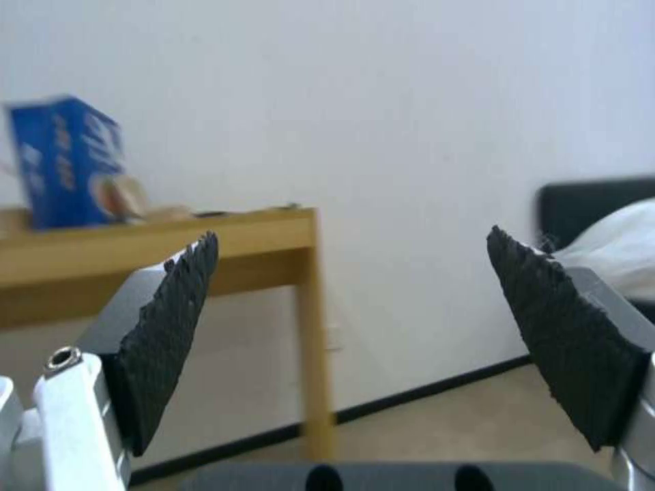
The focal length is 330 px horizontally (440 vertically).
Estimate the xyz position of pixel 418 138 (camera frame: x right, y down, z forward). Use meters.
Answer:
(0.479, -0.434, 1.767)

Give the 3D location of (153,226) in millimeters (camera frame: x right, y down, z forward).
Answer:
(-559, -51, 1069)

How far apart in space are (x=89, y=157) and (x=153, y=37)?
1.953 feet

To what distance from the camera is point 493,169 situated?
1926mm

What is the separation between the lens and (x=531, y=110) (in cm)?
199.8

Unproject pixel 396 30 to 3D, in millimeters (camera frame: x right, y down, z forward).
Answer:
(350, -838, 1712)

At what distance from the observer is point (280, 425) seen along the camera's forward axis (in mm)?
1544

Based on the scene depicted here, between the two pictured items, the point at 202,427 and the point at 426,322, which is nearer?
the point at 202,427

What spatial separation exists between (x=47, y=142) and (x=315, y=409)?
1066 millimetres

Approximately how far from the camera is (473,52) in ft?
6.104

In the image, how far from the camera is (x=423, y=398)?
174.4 centimetres

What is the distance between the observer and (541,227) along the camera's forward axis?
2.053 meters

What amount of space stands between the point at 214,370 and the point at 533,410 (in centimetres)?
145.9

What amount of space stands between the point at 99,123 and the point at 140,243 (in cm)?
31.6

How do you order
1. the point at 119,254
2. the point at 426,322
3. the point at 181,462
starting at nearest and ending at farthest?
the point at 119,254
the point at 181,462
the point at 426,322

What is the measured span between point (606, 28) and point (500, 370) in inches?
70.94

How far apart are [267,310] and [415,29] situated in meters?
1.322

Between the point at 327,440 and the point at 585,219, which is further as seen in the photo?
the point at 585,219

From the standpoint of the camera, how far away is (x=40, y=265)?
3.212 feet

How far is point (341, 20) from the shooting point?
1622mm

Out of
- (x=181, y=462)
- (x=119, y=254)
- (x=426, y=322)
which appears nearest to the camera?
(x=119, y=254)

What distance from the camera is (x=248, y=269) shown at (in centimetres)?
145.5

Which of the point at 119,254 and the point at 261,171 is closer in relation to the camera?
the point at 119,254
